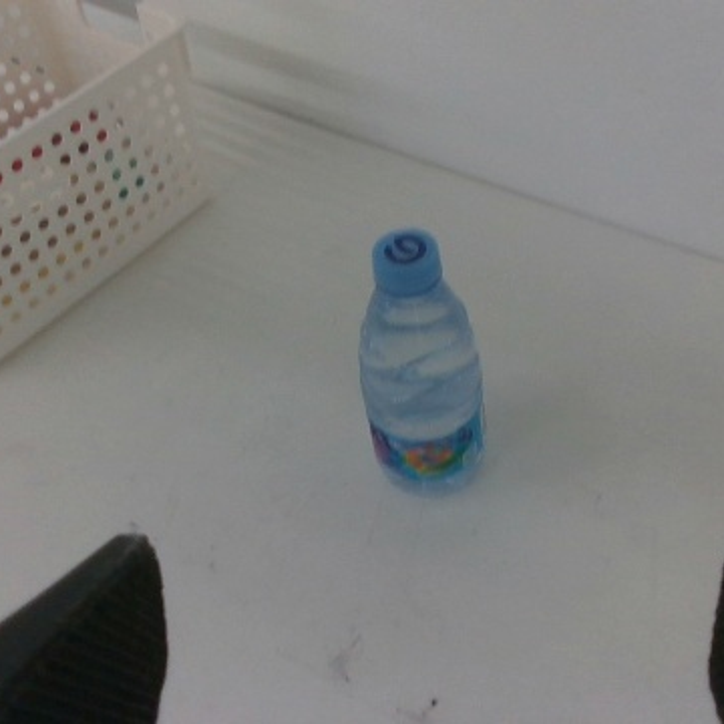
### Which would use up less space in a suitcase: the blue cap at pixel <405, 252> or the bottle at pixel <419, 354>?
the blue cap

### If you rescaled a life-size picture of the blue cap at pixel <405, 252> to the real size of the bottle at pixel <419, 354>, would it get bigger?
yes

